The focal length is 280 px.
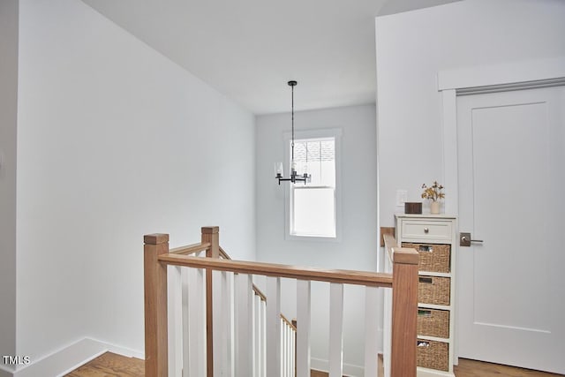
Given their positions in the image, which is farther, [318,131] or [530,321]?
[318,131]

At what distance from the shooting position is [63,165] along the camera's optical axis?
1.89 m

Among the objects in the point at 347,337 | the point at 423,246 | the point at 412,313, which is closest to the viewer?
the point at 412,313

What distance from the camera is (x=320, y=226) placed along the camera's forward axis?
4.62m

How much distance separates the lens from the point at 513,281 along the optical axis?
6.25ft

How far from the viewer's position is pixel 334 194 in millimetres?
4516

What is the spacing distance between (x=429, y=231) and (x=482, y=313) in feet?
2.51

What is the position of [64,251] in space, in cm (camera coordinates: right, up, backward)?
(-149, -43, -191)

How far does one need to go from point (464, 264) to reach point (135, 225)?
8.62ft

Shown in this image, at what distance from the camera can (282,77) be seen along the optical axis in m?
3.32

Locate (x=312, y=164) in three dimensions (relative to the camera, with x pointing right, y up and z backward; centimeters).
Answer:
(51, 40, -468)

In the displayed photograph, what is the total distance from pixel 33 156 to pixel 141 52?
136 centimetres

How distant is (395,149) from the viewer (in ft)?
6.91

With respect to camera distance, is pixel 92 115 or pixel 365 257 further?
pixel 365 257

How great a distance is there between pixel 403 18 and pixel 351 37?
481mm

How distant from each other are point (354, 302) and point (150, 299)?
357cm

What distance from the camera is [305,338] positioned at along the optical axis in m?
1.20

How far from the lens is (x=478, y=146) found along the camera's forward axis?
6.51 ft

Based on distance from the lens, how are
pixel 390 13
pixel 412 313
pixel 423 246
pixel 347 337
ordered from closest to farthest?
1. pixel 412 313
2. pixel 423 246
3. pixel 390 13
4. pixel 347 337

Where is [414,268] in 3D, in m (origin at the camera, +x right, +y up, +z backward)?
(0.48, -0.29, -1.02)

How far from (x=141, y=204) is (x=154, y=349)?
145cm

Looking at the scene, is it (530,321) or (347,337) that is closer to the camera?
(530,321)

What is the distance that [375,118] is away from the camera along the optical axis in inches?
167
